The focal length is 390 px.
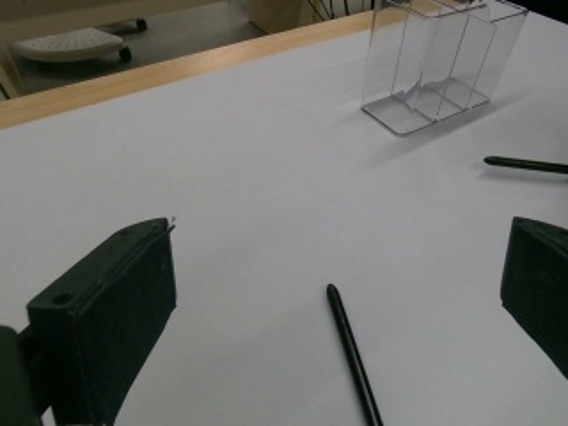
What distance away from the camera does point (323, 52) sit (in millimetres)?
451

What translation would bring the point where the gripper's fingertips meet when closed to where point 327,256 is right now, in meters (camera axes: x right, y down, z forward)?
(0.014, 0.020, 0.132)

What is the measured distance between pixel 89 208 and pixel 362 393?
0.219 metres

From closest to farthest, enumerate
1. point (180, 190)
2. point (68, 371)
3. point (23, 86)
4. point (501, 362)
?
1. point (68, 371)
2. point (501, 362)
3. point (180, 190)
4. point (23, 86)

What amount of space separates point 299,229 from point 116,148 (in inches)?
6.90

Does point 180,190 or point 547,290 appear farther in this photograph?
point 180,190

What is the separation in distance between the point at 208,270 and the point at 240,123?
16.1cm

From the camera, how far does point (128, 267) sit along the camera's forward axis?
0.075 metres

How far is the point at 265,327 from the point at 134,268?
14.7 cm

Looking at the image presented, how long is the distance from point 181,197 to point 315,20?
1564mm

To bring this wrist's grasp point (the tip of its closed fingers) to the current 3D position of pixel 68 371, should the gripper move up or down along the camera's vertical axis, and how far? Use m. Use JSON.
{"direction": "down", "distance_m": 0.018}

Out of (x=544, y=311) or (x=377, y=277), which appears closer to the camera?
(x=544, y=311)

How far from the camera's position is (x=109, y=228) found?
264 millimetres

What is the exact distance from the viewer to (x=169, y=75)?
452mm

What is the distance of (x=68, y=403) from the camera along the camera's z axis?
0.210 ft

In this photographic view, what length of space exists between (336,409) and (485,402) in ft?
0.240

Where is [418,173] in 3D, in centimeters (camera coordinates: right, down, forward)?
(10.6, -3.2, 30.1)

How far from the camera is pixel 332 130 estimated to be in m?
0.341

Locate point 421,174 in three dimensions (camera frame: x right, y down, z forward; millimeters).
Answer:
(108, -30, 299)

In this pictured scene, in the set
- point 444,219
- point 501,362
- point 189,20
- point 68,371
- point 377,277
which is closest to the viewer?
point 68,371

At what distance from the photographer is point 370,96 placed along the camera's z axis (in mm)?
345

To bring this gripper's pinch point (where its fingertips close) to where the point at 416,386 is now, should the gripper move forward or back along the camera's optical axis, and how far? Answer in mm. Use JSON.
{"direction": "forward", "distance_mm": 75}

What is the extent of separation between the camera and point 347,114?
35.8 centimetres

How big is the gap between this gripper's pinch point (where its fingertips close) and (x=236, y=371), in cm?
11.6

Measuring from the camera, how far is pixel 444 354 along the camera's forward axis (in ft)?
0.654

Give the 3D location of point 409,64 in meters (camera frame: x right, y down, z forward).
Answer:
(0.097, -0.114, 0.293)

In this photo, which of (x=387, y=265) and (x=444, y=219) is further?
(x=444, y=219)
